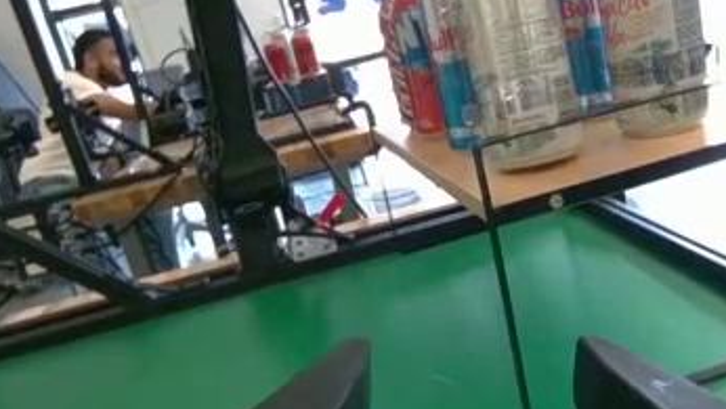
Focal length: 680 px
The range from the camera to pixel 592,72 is 49.1 centimeters.
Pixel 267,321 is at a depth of 72.7 centimeters.
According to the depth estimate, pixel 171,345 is 73.4 centimeters from the camera.
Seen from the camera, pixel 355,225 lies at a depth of 85.9 centimeters.
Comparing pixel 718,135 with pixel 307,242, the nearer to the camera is pixel 718,135.
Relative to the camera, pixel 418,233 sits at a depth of 82.9 centimeters.
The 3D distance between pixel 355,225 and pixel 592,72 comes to 42.6 centimeters.
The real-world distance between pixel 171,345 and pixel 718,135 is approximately 57.2 centimeters.
